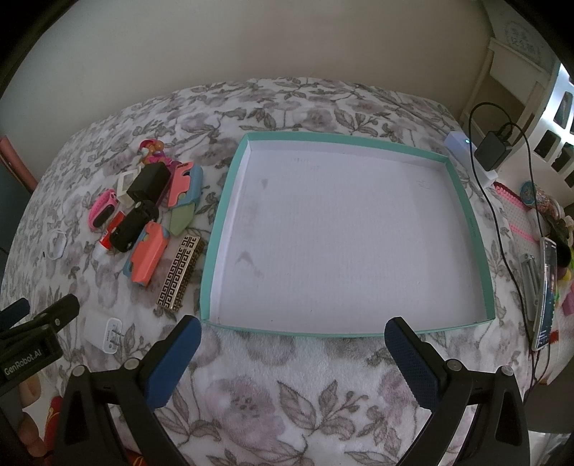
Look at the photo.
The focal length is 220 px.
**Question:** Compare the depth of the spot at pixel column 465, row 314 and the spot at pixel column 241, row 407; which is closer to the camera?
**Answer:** the spot at pixel column 241, row 407

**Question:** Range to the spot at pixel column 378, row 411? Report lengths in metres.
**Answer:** approximately 0.151 meters

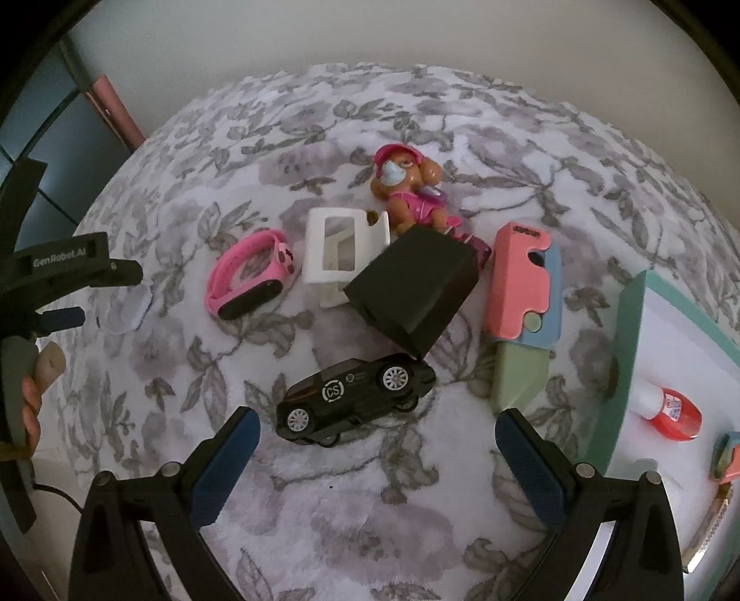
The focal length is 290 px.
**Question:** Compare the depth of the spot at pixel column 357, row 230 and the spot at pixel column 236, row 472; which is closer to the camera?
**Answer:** the spot at pixel column 236, row 472

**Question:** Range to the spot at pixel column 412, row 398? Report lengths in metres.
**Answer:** approximately 0.130 meters

